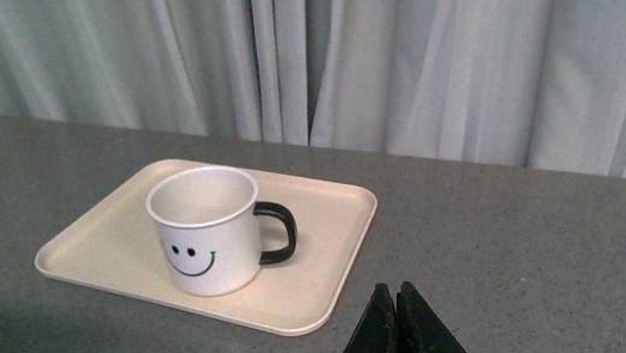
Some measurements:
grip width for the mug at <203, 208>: 103 mm
